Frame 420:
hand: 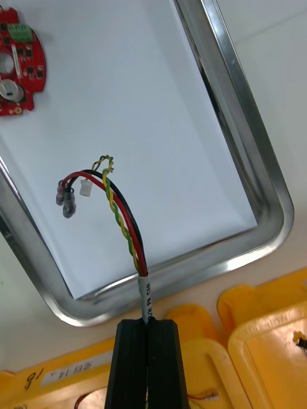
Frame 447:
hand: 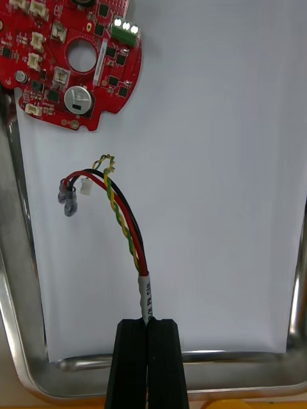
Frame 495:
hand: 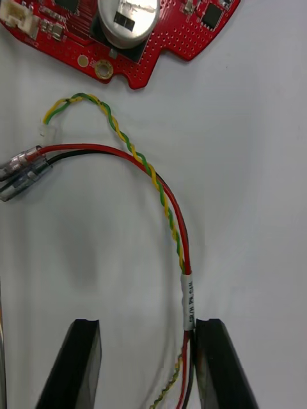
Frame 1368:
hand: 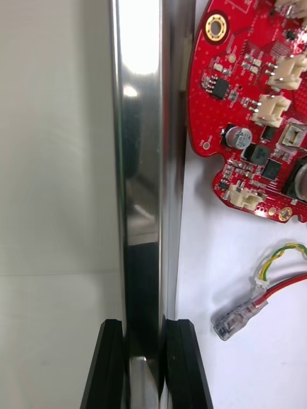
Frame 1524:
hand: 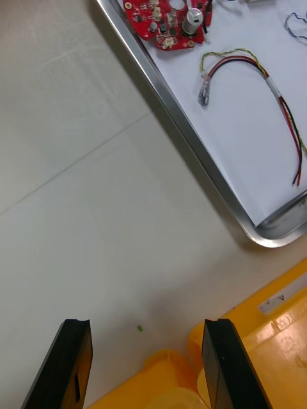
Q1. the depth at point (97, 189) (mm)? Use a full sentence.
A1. Point (97, 189) lies at roughly 263 mm from the camera.

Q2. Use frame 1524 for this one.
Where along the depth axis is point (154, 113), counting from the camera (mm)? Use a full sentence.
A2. Point (154, 113) appears at a camera distance of 261 mm.

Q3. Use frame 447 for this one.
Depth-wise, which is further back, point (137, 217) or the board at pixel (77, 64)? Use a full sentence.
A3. Between point (137, 217) and the board at pixel (77, 64), the more distant from the lens is point (137, 217).

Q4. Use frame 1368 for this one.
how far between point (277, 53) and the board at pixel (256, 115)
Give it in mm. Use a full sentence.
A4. The real-world distance between point (277, 53) and the board at pixel (256, 115) is approximately 20 mm.

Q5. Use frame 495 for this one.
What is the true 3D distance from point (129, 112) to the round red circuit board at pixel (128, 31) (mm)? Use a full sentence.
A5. In the real scene, point (129, 112) and the round red circuit board at pixel (128, 31) are separated by 29 mm, point to point.

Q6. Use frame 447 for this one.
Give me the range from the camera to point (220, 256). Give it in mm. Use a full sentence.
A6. Point (220, 256) has a depth from the camera of 202 mm.

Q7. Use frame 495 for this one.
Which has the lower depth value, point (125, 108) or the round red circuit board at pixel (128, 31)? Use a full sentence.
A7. Of point (125, 108) and the round red circuit board at pixel (128, 31), the shallower in depth is the round red circuit board at pixel (128, 31).

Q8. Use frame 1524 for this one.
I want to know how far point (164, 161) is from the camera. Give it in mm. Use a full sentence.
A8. The distance from the camera to point (164, 161) comes out to 268 mm.

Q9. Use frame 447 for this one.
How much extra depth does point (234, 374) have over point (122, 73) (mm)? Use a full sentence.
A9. Point (234, 374) sits deeper in the scene than point (122, 73), by 49 mm.

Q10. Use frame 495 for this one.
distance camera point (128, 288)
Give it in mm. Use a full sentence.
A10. The camera is separated from point (128, 288) by 116 mm.

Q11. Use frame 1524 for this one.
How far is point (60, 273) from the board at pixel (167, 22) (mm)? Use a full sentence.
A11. The distance from point (60, 273) to the board at pixel (167, 22) is 277 mm.

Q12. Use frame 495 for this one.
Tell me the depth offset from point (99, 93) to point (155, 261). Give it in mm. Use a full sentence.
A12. The front-to-back separation from point (99, 93) back to point (155, 261) is 23 mm.

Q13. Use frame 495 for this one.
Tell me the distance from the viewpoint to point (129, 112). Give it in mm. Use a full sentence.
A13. The estimated depth of point (129, 112) from the camera is 92 mm.

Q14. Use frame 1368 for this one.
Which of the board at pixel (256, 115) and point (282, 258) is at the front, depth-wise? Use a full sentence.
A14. Between the board at pixel (256, 115) and point (282, 258), the lens is nearest to the board at pixel (256, 115).

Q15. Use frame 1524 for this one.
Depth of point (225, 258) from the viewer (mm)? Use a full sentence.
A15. Point (225, 258) is at a depth of 285 mm.

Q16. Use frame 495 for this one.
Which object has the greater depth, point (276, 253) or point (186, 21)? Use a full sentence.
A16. Between point (186, 21) and point (276, 253), the one that lies farther from the camera is point (276, 253).

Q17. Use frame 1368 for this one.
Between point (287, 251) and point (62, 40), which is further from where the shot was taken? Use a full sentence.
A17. Checking point (62, 40) against point (287, 251), the farther from the camera turns out to be point (287, 251).

